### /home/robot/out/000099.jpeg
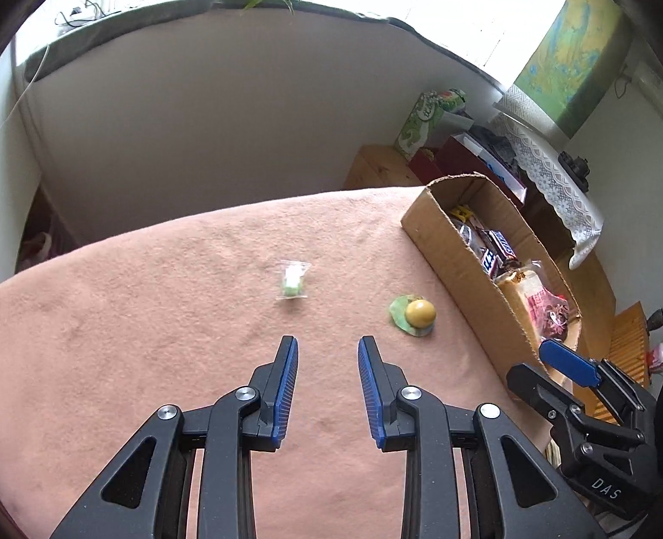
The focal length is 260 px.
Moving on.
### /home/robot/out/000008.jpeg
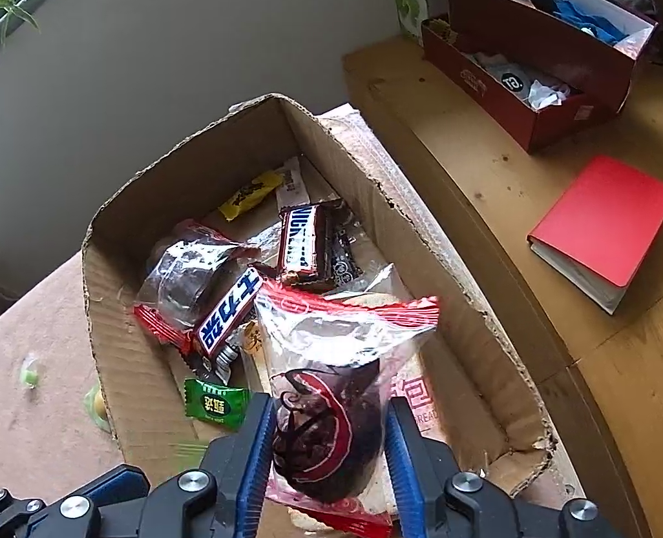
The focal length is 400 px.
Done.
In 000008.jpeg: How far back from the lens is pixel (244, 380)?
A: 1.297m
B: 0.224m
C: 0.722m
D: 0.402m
B
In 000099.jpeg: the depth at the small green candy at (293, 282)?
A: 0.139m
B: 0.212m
B
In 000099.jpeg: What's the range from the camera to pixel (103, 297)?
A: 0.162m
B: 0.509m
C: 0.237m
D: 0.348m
A
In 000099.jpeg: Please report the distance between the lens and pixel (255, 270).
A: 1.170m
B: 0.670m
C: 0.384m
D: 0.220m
D
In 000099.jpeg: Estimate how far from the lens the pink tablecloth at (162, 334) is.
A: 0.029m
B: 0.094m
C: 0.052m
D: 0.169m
D
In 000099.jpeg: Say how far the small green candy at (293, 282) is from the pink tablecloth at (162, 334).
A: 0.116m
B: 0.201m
A
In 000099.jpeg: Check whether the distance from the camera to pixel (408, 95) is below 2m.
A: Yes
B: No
A
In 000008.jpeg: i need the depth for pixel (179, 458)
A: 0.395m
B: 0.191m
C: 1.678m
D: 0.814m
B
